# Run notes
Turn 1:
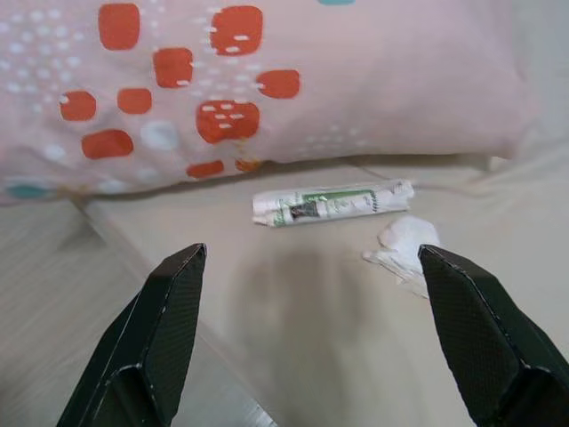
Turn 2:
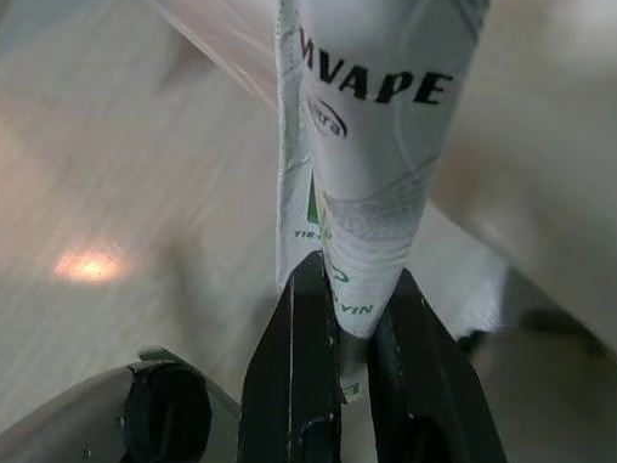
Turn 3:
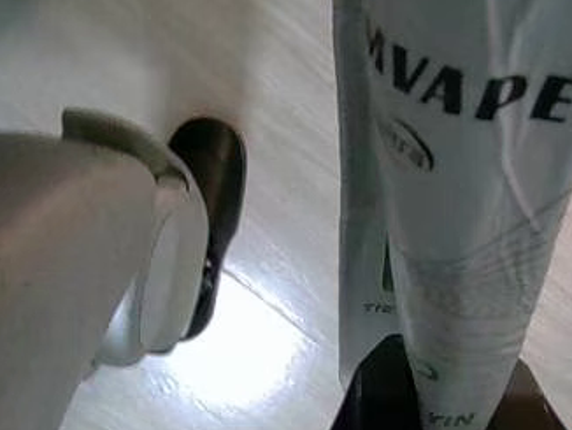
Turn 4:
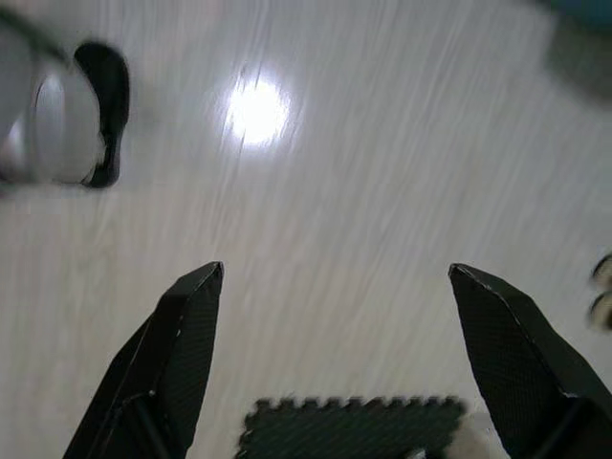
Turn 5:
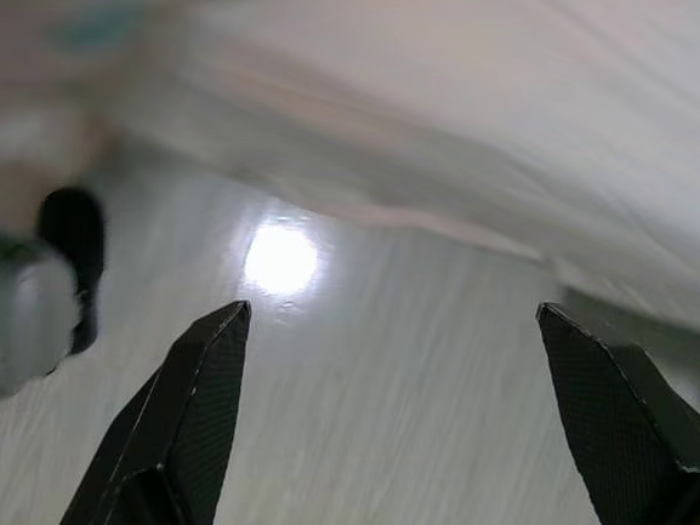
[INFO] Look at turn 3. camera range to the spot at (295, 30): 58.0 cm.
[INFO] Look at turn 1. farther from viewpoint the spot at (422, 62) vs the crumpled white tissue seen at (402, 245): The crumpled white tissue seen at (402, 245).
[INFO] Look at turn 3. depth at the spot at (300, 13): 57.9 cm.
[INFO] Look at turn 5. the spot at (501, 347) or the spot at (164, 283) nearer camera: The spot at (164, 283).
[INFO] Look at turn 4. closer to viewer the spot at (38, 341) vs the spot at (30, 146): The spot at (30, 146).
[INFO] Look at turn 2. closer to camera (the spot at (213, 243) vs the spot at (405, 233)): The spot at (405, 233).
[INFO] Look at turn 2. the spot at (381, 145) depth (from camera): 6.0 cm.
